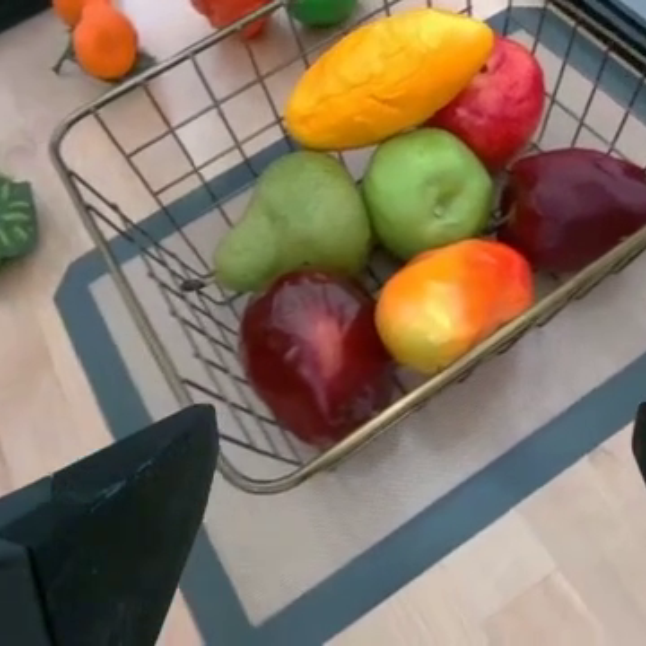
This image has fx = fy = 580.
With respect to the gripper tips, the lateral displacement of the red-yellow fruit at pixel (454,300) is 25 mm to the right.
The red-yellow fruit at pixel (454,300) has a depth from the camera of 242 mm.
